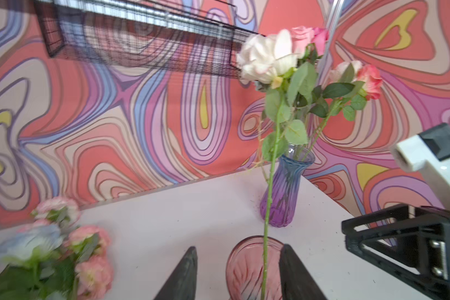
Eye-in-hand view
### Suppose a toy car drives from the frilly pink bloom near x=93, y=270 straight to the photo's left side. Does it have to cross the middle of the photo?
no

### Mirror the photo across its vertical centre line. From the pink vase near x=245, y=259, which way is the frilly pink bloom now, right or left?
right

